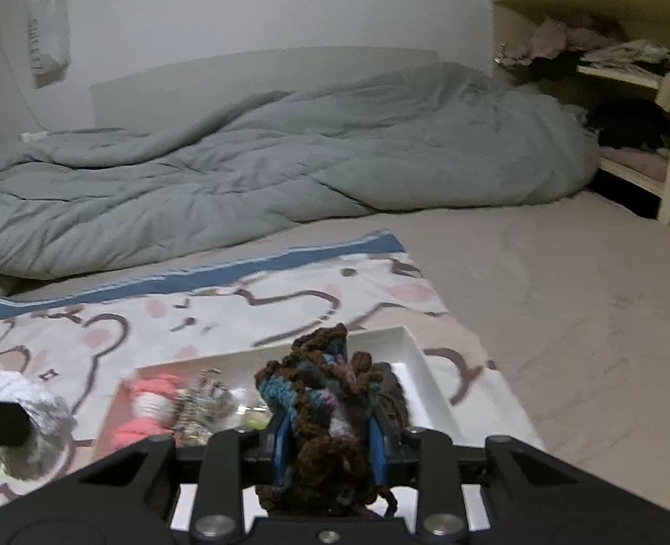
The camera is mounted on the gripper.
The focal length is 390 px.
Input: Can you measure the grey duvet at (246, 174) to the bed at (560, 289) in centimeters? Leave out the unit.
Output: 64.4
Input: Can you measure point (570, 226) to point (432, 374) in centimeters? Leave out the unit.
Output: 61.9
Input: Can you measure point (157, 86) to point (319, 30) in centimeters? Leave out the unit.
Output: 55.2
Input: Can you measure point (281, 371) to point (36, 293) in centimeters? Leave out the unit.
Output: 83.5
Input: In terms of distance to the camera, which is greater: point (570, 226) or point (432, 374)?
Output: point (570, 226)
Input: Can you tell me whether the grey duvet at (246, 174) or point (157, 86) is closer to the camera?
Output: grey duvet at (246, 174)
